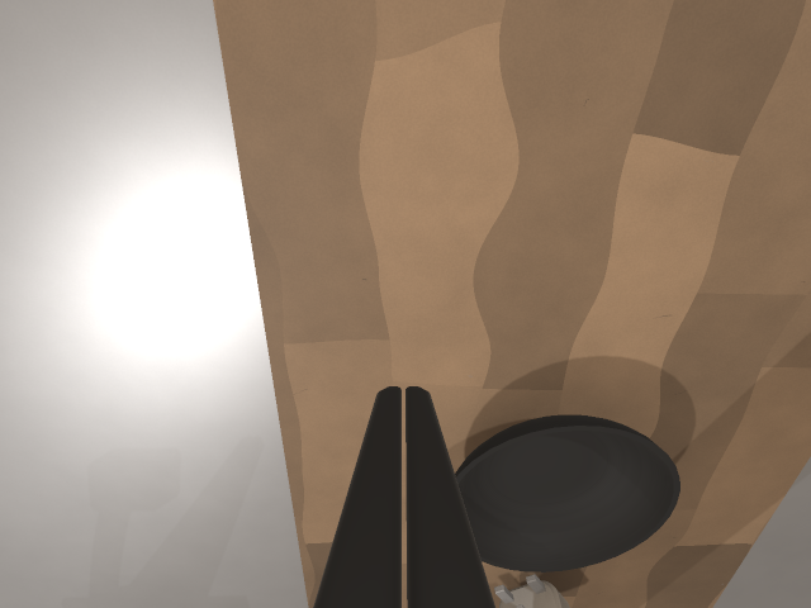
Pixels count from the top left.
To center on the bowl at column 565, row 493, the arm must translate right.
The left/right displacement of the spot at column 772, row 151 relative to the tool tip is 0.133 meters to the right.
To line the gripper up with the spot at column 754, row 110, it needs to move 0.122 meters to the right.
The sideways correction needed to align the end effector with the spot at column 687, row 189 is 0.106 meters to the right.
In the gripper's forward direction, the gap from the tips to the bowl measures 0.114 meters.
